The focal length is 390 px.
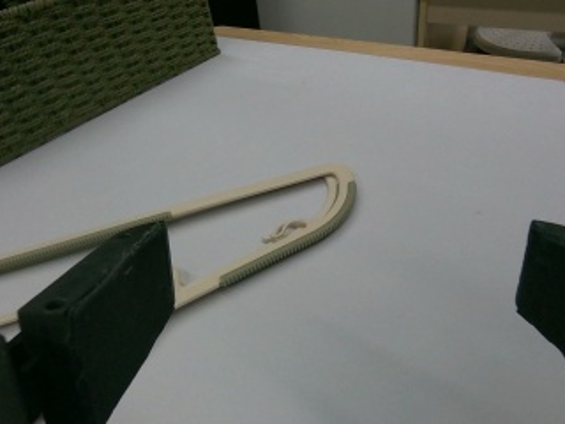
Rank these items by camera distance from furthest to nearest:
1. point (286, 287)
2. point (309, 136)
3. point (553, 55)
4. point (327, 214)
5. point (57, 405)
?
point (553, 55) > point (309, 136) > point (327, 214) > point (286, 287) > point (57, 405)

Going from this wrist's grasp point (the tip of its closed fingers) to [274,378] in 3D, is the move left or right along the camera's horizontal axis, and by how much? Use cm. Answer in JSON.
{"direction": "left", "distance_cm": 2.1}

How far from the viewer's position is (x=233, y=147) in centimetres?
35.5

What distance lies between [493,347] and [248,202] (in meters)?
0.186

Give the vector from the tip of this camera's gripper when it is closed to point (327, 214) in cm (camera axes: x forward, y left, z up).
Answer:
(14.8, -1.4, 0.5)

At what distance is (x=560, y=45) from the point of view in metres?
1.641

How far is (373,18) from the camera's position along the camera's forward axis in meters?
1.463

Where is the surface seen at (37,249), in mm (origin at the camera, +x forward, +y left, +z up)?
(281, 171, -27)

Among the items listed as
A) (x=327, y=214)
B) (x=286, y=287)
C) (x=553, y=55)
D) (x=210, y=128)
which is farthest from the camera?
(x=553, y=55)

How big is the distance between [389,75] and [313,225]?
251mm

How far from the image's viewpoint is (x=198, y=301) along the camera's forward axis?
0.757ft

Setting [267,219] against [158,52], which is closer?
[267,219]

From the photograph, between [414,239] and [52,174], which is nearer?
[414,239]

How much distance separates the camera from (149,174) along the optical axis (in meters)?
0.345

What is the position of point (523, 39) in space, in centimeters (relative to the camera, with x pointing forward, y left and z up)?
(157.4, -104.1, 74.5)

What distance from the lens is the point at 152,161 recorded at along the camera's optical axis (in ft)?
1.179

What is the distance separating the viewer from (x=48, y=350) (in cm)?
6.3

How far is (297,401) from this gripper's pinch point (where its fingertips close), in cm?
10.4

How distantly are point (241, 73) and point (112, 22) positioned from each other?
0.149m

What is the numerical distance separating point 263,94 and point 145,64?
0.158 metres

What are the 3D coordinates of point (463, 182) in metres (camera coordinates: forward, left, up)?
(0.268, -0.131, 0.021)

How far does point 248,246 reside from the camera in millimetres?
258

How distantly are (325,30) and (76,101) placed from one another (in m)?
1.423

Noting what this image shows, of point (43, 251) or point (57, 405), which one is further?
point (43, 251)

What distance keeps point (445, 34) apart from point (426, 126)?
1504 mm

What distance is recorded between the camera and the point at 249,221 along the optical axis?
276mm

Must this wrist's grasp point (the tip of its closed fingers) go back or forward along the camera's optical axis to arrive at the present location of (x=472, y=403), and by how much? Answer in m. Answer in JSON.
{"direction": "forward", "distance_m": 0.050}
